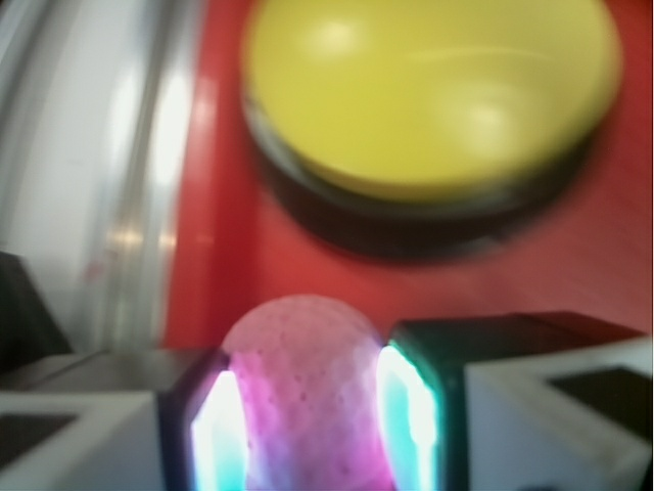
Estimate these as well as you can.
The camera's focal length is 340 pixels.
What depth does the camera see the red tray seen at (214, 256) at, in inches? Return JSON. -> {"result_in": 3.3}
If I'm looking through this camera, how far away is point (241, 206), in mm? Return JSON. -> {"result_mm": 89}
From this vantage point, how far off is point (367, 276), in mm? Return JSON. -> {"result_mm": 79}
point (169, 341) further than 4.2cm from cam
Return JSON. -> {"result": true}
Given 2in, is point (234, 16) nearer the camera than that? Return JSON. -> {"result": false}
